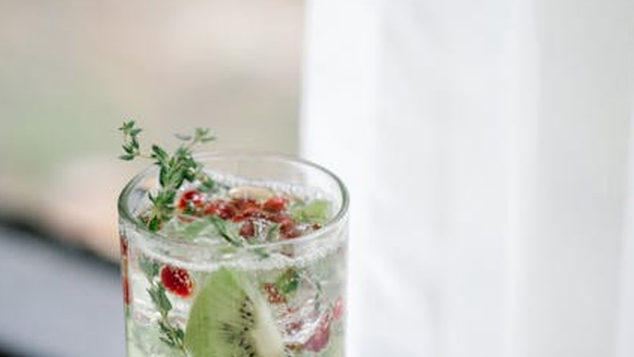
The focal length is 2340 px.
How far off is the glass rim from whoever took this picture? Looks like 69.1 cm.
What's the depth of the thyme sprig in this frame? I'd estimate 71.6 cm.
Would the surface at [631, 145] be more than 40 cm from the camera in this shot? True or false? true
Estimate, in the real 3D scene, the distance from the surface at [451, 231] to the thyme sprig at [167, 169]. Best guess: 20.1 cm.
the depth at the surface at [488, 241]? Depth: 88.4 cm.
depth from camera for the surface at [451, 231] About 88.8 cm.
